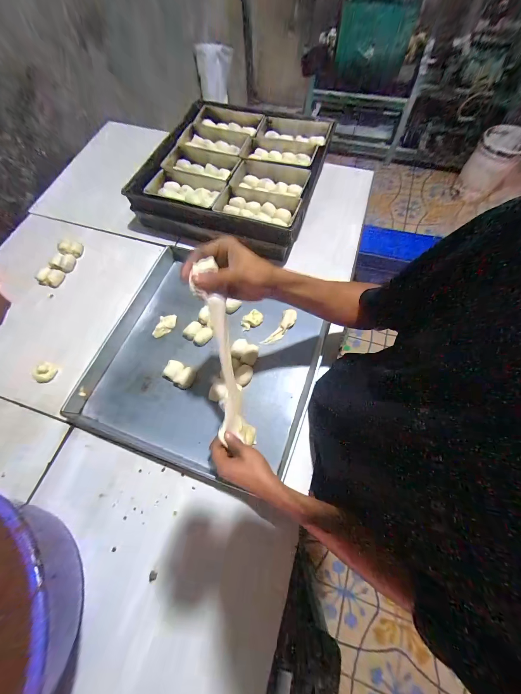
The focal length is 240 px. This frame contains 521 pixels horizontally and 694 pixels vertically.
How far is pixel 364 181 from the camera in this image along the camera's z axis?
1005 mm

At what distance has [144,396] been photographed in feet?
1.69

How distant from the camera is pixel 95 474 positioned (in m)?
0.46

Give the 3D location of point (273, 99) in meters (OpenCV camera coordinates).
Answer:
(0.039, -0.748, 0.714)

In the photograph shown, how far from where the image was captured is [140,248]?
0.64 m

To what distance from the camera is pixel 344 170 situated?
91.3 centimetres

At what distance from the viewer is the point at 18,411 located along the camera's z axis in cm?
51.0

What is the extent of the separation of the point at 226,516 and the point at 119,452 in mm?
246

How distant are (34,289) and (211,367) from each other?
53.4 cm

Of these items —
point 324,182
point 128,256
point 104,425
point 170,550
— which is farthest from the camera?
point 324,182

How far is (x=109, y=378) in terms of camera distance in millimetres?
528

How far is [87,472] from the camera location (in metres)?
0.46

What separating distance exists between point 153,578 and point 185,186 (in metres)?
0.88

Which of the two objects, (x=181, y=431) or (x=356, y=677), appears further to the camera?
(x=356, y=677)

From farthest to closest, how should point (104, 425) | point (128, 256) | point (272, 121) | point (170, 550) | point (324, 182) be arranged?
point (324, 182), point (272, 121), point (128, 256), point (104, 425), point (170, 550)

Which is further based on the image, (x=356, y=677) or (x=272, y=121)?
(x=356, y=677)

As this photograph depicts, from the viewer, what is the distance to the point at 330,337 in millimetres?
558

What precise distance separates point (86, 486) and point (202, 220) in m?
0.64

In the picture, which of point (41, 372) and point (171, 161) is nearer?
point (41, 372)

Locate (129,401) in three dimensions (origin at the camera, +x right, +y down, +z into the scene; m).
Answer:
(-0.284, 0.119, 0.513)

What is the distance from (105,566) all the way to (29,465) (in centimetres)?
24.5

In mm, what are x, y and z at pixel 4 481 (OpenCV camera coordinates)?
(-494, 259, 456)

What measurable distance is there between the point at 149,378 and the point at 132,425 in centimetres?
10.7
